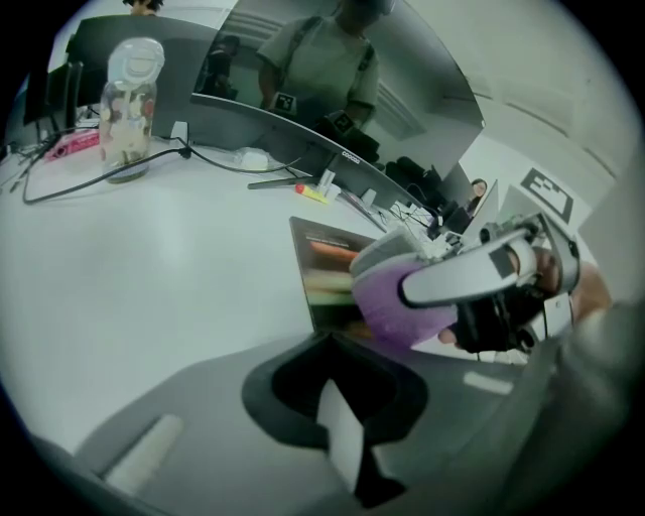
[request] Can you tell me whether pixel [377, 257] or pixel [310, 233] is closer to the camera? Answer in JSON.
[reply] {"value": "pixel [377, 257]"}
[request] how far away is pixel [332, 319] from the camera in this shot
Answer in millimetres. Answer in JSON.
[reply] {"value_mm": 126}
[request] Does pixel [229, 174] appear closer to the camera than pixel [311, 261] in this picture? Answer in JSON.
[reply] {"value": false}
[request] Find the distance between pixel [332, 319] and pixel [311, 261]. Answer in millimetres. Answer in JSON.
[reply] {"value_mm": 68}
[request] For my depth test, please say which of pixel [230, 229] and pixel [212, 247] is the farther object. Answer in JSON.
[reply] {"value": "pixel [230, 229]"}
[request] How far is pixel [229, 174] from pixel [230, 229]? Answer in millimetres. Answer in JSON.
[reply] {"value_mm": 158}
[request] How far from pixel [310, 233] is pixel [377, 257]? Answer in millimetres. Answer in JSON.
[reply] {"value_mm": 114}
